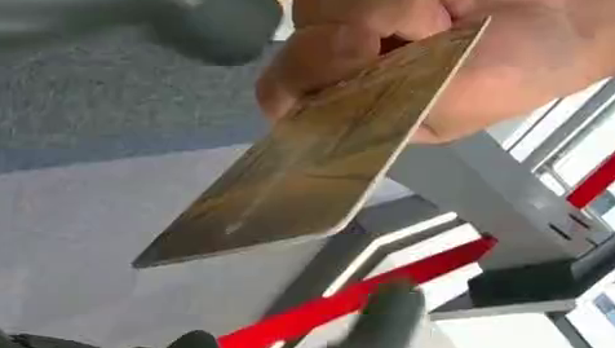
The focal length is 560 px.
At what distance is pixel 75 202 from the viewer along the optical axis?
1674 mm

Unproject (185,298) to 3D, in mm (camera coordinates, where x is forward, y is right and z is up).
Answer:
(2769, -618, -626)

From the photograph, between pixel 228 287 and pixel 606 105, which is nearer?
pixel 228 287

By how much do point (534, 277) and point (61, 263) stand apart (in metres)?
1.528

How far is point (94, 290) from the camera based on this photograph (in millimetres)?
2167

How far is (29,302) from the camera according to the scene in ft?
6.389

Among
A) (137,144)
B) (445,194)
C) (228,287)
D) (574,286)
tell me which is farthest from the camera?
(228,287)

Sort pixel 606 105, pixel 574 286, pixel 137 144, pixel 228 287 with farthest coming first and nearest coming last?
pixel 606 105 → pixel 228 287 → pixel 137 144 → pixel 574 286

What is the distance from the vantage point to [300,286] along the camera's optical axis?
3.420m

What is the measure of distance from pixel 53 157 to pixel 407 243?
2.180 metres

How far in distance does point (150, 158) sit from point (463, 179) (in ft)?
3.214

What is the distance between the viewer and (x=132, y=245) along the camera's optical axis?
2.063 meters

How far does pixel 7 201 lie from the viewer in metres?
1.492

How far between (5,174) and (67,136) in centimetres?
18.6

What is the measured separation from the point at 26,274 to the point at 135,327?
98.3 centimetres

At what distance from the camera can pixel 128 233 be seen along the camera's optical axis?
1.983 m

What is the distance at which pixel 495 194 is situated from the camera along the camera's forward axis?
1.134 metres

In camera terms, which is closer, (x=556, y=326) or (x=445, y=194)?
(x=445, y=194)

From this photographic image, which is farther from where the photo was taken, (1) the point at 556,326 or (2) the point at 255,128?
(1) the point at 556,326

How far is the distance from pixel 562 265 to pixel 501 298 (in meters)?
0.124

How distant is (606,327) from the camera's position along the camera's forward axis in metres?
3.500

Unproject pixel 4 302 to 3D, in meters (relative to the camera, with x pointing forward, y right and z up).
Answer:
(1.852, -1.047, -0.442)

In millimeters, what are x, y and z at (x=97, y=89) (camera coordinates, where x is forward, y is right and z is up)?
(1372, -524, 209)
